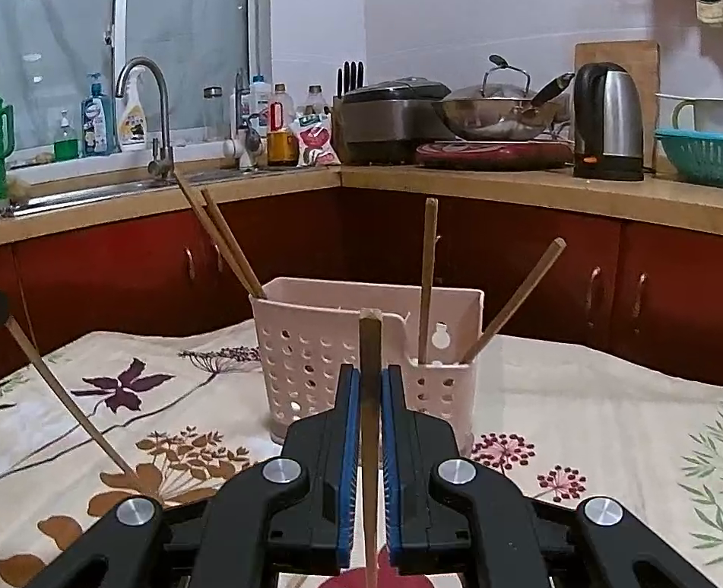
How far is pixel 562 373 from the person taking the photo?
0.533 metres

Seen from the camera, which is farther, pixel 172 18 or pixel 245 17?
pixel 245 17

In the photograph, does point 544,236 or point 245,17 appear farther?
point 245,17

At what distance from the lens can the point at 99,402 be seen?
48.0 cm

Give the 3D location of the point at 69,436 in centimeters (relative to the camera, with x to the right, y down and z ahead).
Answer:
(-31.1, 15.6, 41.4)

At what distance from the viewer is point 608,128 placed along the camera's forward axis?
74.1cm

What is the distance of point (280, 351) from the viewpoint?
38.6cm

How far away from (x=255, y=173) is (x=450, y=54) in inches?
31.81

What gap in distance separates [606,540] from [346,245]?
116.1cm

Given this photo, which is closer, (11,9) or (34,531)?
(34,531)

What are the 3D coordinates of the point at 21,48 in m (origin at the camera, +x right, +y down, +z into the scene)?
(-1.202, -0.829, 1.145)

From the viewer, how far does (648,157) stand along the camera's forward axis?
37.96 inches

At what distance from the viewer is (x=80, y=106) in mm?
1188

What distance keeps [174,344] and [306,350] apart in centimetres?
37.5

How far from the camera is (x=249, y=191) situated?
1.009m

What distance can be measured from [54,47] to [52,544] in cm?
164.5

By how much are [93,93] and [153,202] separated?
684 mm

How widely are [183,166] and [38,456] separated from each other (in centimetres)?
120.3

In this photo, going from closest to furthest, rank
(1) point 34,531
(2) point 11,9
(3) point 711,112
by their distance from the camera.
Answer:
(1) point 34,531, (3) point 711,112, (2) point 11,9

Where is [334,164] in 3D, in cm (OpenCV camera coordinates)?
(-7.7, -37.0, 131.0)

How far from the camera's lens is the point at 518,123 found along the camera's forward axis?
0.986m

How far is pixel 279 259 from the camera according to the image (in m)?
1.105

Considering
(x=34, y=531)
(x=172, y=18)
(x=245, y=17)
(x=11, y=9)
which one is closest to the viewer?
(x=34, y=531)
